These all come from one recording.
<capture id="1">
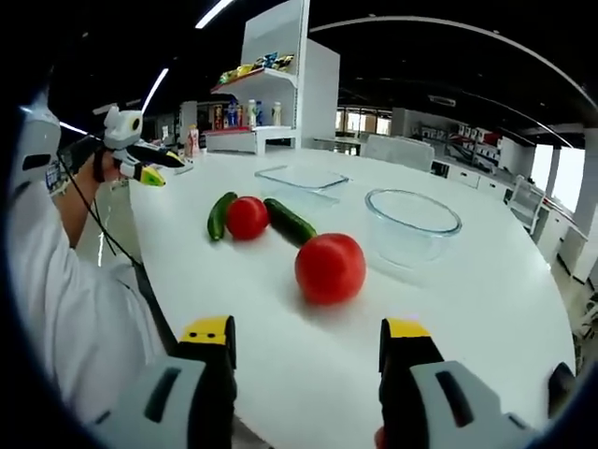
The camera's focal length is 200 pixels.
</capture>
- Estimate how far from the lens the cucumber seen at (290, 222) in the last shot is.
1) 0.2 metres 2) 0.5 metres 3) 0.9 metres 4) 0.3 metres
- 4
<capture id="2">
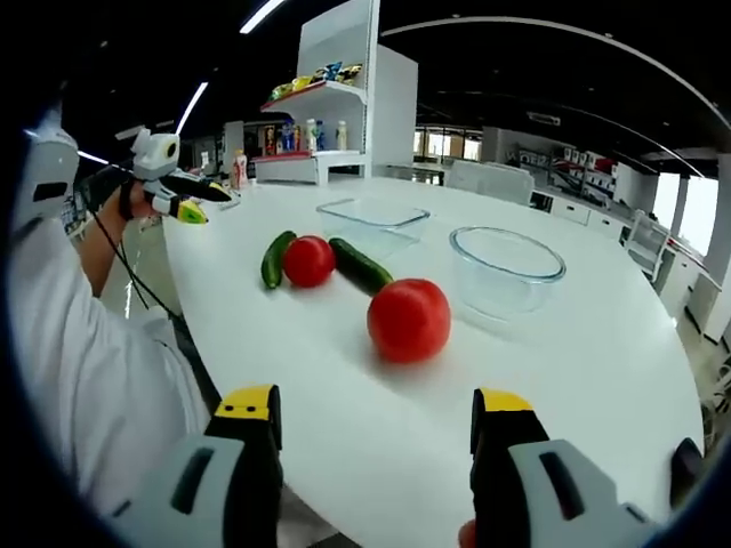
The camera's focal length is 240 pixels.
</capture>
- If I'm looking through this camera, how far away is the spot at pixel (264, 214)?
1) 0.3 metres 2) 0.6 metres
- 2
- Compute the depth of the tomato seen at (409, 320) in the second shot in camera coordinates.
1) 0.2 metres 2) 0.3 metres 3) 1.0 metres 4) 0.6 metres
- 1
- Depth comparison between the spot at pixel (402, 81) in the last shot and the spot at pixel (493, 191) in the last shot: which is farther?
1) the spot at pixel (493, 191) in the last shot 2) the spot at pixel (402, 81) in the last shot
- 2
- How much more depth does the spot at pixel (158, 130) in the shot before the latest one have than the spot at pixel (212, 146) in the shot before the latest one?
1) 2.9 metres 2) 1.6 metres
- 1
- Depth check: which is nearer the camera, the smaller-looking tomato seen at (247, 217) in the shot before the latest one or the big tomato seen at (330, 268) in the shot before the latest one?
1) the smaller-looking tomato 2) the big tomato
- 2
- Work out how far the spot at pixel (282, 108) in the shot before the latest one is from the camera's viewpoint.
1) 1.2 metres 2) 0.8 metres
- 1
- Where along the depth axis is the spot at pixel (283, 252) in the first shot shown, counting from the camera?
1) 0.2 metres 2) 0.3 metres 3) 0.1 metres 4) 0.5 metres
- 2
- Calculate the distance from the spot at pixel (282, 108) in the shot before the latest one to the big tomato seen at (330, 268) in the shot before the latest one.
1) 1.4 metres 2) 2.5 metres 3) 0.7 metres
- 1
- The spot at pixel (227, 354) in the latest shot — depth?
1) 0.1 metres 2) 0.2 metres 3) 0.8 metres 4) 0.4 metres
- 2
